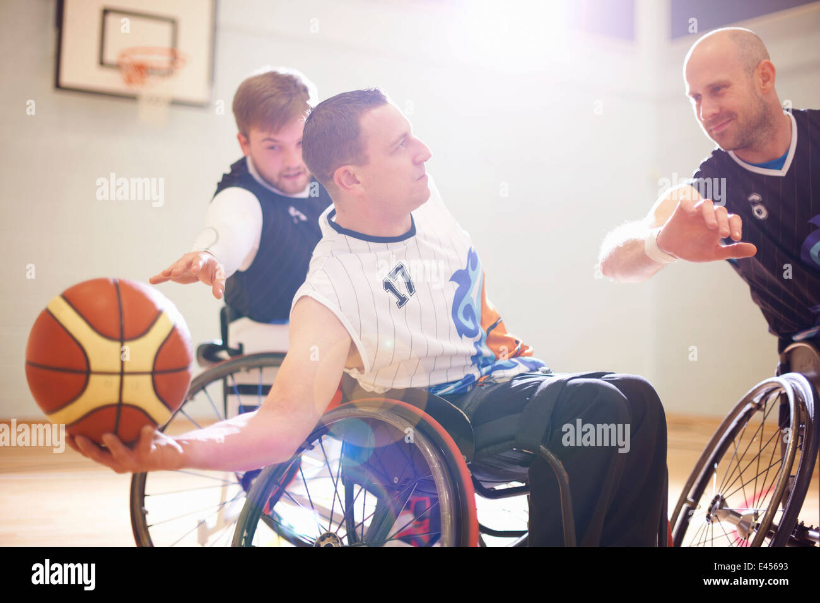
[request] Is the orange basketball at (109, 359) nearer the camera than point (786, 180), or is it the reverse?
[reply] The orange basketball at (109, 359).
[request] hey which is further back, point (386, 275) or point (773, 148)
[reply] Point (773, 148) is further away.
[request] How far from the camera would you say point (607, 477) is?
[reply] Maybe 176 cm.
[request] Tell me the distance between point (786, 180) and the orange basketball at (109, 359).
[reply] Best guess: 164 cm.
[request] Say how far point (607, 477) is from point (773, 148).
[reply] roughly 107 cm
